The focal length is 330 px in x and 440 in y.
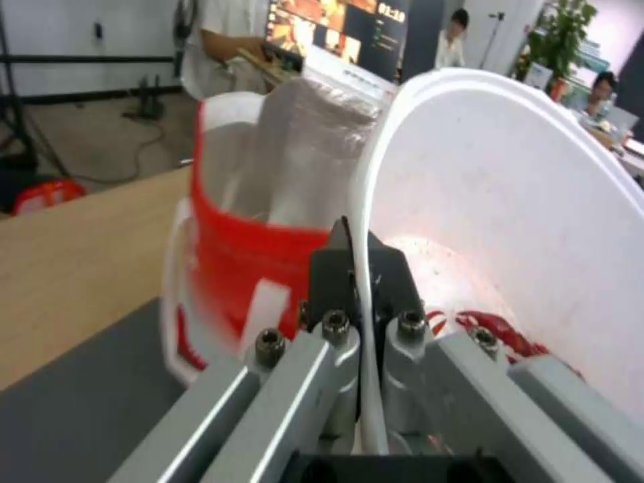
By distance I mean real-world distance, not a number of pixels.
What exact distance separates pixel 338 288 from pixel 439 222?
0.453ft

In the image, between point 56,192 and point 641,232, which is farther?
point 56,192

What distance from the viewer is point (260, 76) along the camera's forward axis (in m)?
1.57

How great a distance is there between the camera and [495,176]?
0.21 m

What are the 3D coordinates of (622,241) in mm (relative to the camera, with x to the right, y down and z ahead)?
(178, -1, 190)

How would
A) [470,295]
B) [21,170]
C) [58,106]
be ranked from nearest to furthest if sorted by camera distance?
1. [470,295]
2. [21,170]
3. [58,106]

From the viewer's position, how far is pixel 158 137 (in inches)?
97.68

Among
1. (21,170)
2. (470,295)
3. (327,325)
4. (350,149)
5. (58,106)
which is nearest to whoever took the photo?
(327,325)

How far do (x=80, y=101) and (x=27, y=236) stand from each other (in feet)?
8.19

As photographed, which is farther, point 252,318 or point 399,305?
point 252,318

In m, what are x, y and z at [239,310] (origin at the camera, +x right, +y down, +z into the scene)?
(-0.066, 0.041, 0.264)

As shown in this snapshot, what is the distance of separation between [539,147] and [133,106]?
3.10m

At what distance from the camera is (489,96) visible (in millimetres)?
184

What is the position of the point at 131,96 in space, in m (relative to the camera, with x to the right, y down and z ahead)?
(-1.631, -0.943, 2.770)

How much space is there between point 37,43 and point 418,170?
9.762 ft

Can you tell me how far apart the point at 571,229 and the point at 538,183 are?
0.03m

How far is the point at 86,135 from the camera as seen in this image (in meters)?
2.22

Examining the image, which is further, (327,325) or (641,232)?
(641,232)

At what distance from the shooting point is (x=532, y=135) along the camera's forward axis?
197mm

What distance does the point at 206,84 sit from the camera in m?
1.95

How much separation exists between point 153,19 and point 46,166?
4.734 ft

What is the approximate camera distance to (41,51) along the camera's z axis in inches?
87.07

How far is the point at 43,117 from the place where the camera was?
2207 millimetres
